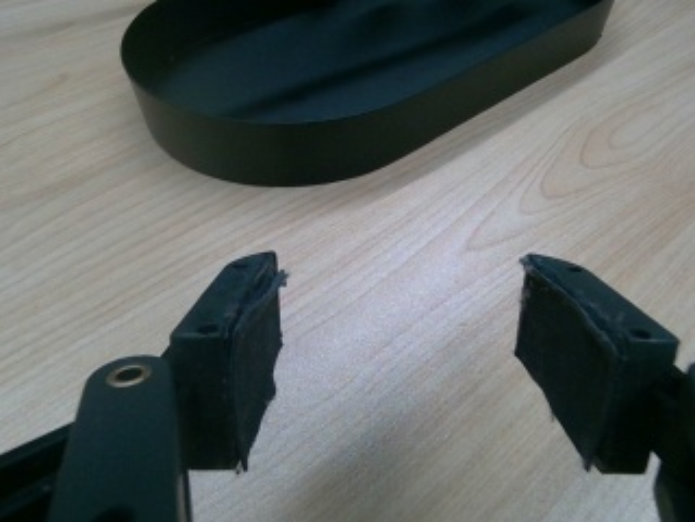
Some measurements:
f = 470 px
Query: How far into the scene is the tray wall near 331,146, counting from the camera, in metres?
Result: 0.18 m
Query: Is the surface at 609,59 farther from the camera than the surface at 24,481?
Result: yep
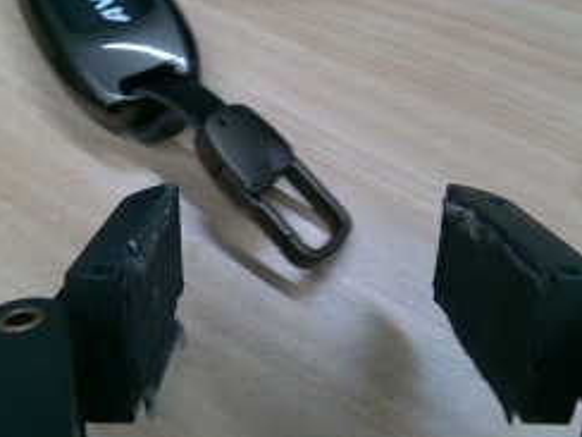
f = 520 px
Query: How far into the scene is the black key fob near 103,15, counting from the camera, in metres?
Result: 0.14 m
Query: Is the surface at 232,342 farther from the camera than the surface at 545,335?
Result: yep
